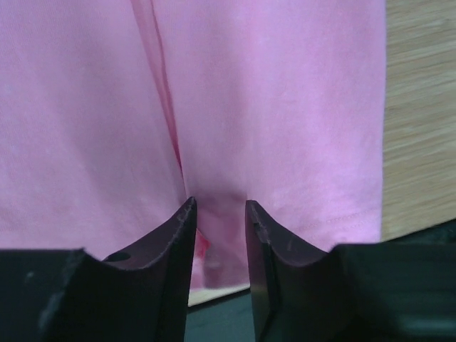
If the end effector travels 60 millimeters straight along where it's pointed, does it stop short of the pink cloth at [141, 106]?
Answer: no
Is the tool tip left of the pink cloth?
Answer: no
